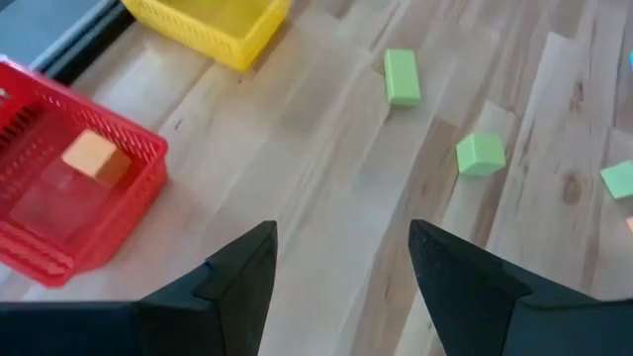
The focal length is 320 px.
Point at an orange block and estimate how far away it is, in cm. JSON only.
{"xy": [94, 156], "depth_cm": 24.1}
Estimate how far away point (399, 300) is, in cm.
26.0
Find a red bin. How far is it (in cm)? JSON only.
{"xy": [89, 188], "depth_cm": 26.4}
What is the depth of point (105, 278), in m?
0.242
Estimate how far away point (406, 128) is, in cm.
32.0
